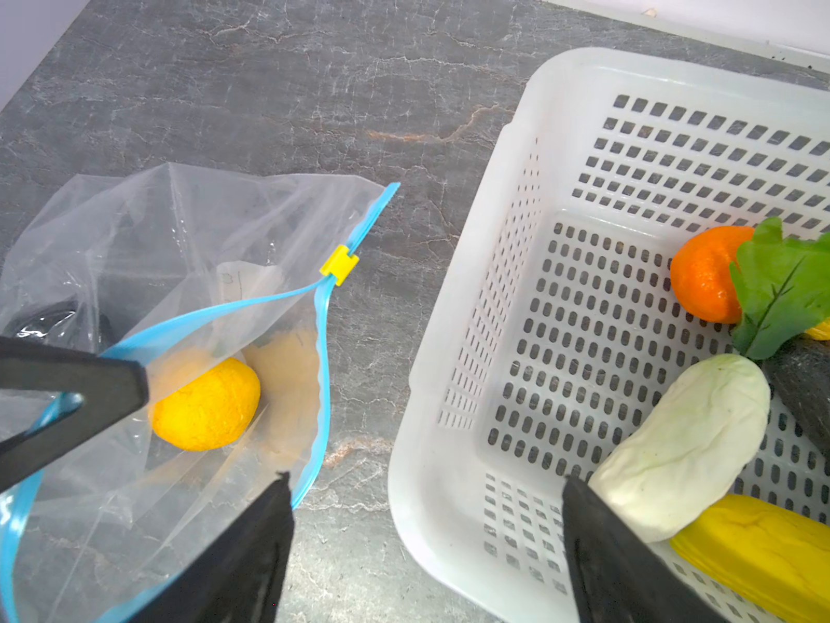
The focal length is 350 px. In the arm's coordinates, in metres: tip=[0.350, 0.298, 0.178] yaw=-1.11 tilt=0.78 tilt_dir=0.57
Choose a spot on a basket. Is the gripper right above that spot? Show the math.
Basket: at (644, 150)
Where the gripper would land: (438, 466)
Offset right in the picture ≈ 0.133 m
Offset up in the picture ≈ 0.172 m
Picture right, in the arm's axes = (cos(yaw), sin(yaw)) = (cos(-1.11), sin(-1.11)) = (0.445, -0.896)
Picture up, in the arm's axes = (-sin(yaw), cos(yaw)) = (0.896, 0.445)
Move = offset right × picture right + offset up × picture up = 0.133 × (0.445, -0.896) + 0.172 × (0.896, 0.445) = (0.213, -0.043) m
New position = tip + move = (0.350, 0.298) + (0.213, -0.043) = (0.563, 0.255) m
Length of the move = √(0.213² + (-0.043)²) = 0.217 m
Lined up (within 0.02 m)? 0.217 ≥ 0.02, so no
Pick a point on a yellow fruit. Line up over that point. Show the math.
Yellow fruit: at (204, 416)
Where the gripper would land: (438, 466)
Offset right in the picture ≈ -0.147 m
Offset up in the picture ≈ 0.021 m
Picture right, in the arm's axes = (cos(yaw), sin(yaw)) = (cos(-1.11), sin(-1.11)) = (0.445, -0.896)
Picture up, in the arm's axes = (-sin(yaw), cos(yaw)) = (0.896, 0.445)
Move = offset right × picture right + offset up × picture up = -0.147 × (0.445, -0.896) + 0.021 × (0.896, 0.445) = (-0.047, 0.141) m
New position = tip + move = (0.350, 0.298) + (-0.047, 0.141) = (0.303, 0.439) m
Length of the move = √((-0.047)² + 0.141²) = 0.149 m
Lined up before the move (within 0.02 m)? 0.149 ≥ 0.02, so no
